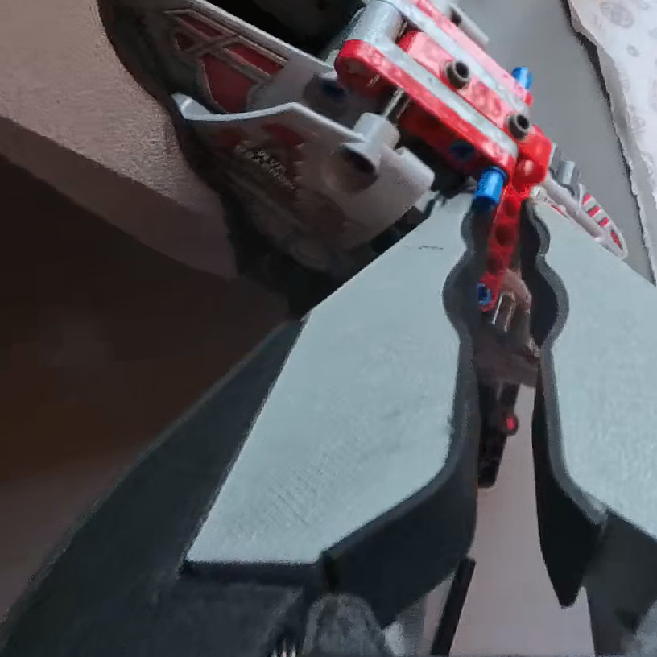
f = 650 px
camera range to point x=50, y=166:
10.6 centimeters
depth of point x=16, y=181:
17.6 centimeters
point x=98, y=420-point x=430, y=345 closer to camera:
point x=430, y=345
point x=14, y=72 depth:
9.4 centimeters
